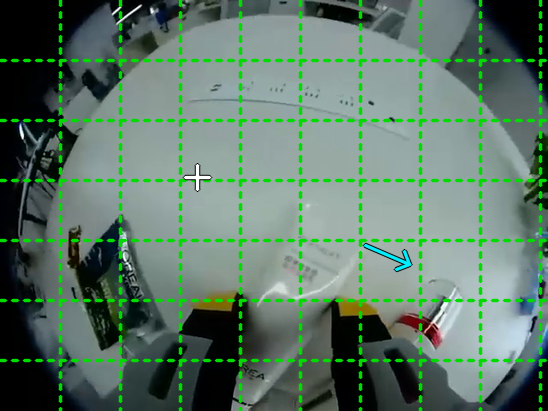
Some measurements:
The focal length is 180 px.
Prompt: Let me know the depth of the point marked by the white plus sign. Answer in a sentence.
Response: From the viewpoint of this photo, the point marked by the white plus sign is 154 mm away.

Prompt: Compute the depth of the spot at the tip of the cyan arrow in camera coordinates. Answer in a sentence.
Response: The spot at the tip of the cyan arrow appears at a camera distance of 133 mm.

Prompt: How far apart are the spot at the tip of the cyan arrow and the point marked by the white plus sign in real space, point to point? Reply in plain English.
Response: Straight-line distance, the spot at the tip of the cyan arrow to the point marked by the white plus sign: 213 mm.

